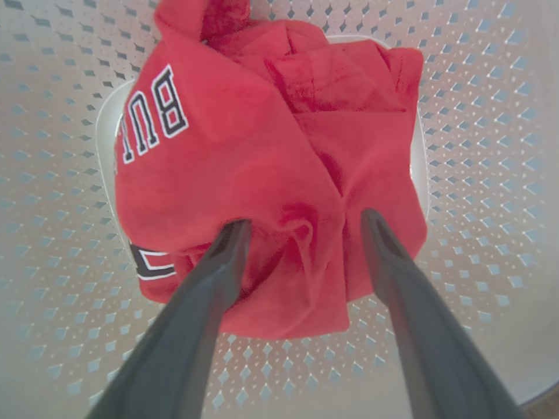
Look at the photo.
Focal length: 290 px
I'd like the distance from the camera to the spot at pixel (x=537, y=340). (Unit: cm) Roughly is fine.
~13 centimetres.
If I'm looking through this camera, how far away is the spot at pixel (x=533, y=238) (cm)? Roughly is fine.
~15 centimetres.
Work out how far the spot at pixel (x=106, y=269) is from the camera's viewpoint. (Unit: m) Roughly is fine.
~0.20 metres.
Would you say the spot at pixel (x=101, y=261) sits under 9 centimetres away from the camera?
Nope.
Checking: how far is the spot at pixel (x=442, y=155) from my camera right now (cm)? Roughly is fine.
~22 centimetres.
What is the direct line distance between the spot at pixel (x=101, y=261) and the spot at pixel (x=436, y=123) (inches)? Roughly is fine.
~10 inches.
